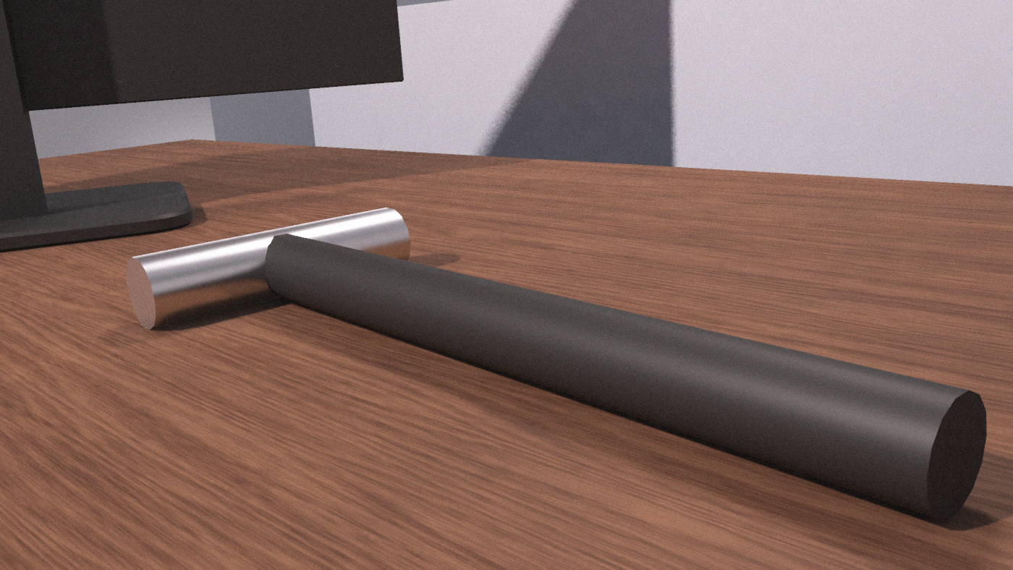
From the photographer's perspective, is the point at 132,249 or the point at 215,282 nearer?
the point at 215,282

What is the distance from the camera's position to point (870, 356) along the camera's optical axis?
263mm

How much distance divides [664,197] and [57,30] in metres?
0.38

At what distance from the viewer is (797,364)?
19.1 cm

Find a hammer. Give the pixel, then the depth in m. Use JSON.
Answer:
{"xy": [598, 356], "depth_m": 0.224}

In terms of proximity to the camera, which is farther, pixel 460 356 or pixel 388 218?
pixel 388 218

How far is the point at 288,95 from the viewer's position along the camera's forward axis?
4.70 metres

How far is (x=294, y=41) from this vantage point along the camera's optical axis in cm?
60.6

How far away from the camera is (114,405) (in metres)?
0.26

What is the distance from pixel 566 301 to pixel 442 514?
7.6 centimetres

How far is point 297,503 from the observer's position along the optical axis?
7.84 inches

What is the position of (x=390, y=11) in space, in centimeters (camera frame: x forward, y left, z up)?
(62.4, 7.8, 18.4)

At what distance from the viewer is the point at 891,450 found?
17.0 centimetres

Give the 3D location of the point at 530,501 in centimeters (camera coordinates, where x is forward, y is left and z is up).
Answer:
(19.3, -0.5, -4.5)

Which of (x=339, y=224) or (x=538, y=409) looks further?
(x=339, y=224)

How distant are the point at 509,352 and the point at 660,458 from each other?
0.184 ft

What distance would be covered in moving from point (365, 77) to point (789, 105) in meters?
0.36

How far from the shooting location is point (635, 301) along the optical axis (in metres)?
0.33
